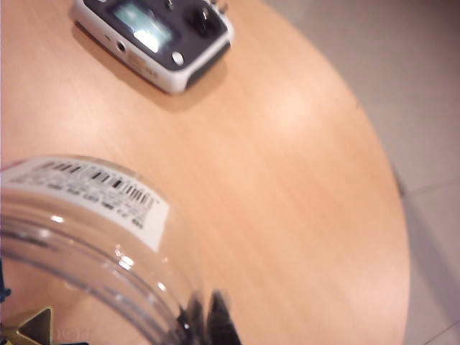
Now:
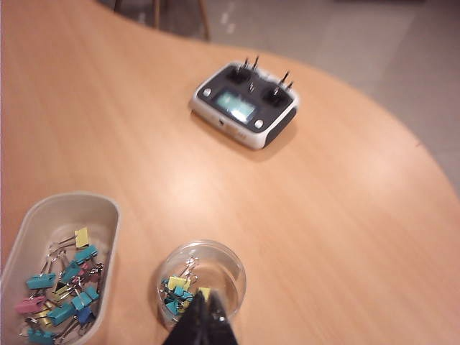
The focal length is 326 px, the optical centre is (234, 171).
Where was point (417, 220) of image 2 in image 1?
[353, 196]
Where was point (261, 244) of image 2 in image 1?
[172, 231]
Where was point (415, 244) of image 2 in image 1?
[349, 225]
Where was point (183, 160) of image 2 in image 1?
[57, 99]
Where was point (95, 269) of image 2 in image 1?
out of view
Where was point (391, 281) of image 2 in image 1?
[323, 272]
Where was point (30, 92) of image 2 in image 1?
out of view
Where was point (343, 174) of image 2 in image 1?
[278, 137]
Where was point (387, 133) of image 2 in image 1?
[327, 89]
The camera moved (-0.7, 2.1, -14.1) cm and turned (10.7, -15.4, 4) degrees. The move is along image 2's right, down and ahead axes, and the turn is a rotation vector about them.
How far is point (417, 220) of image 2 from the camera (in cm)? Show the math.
In image 1: (353, 196)
Lens distortion: small
Without the rotation = (353, 196) rotated by (-10.7, 15.4, -4) degrees = (477, 255)
Parallax in x = 477 − 417 = 60 px
Pixels from centre = 477 − 234 = 243 px
Depth = (focal length × move right − pixels from centre × move ahead) ÷ parallax = (326 × (-0.7) − 243 × (-14.1)) ÷ 60 = (-228.2 − (-3426.3)) ÷ 60 = 3198.1 ÷ 60 = 53.3 cm
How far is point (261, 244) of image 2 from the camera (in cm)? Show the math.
In image 1: (172, 231)
Lens distortion: small
Without the rotation = (172, 231) rotated by (-10.7, 15.4, -4) degrees = (266, 297)
Parallax in y = 297 − 244 = 53 px
Pixels from centre = 297 − 171 = 126 px
Depth = (focal length × move down − pixels from centre × move ahead) ÷ parallax = (326 × 2.1 − 126 × (-14.1)) ÷ 53 = (684.6 − (-1776.6)) ÷ 53 = 2461.2 ÷ 53 = 46.4 cm
